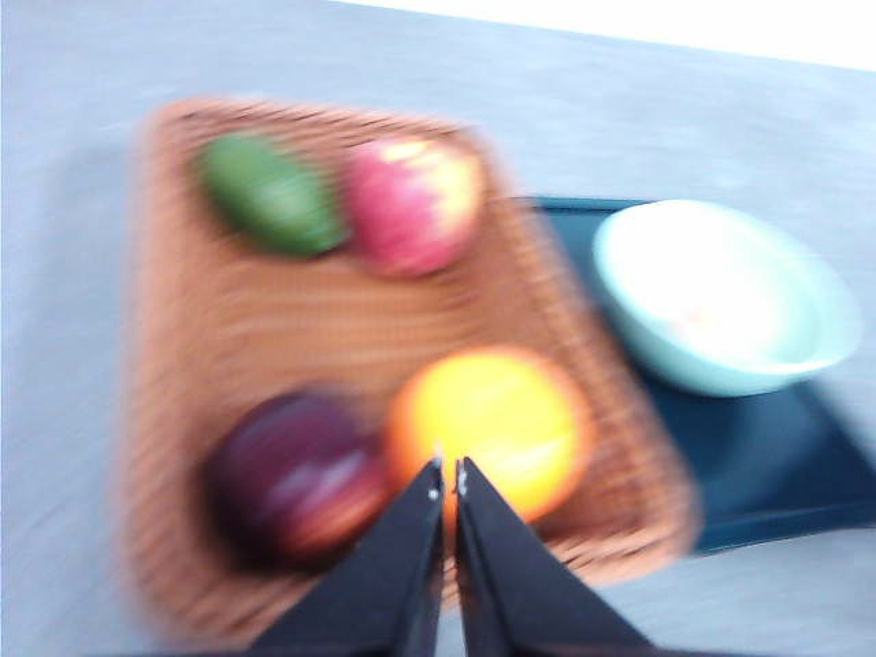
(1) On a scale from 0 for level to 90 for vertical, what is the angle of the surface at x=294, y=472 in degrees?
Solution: 18
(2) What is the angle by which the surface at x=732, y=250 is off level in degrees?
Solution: 68
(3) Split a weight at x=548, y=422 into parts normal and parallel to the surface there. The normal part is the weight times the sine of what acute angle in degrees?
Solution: 75
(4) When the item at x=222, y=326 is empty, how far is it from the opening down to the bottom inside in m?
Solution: 0.056
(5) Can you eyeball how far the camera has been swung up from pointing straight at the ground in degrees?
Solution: 44
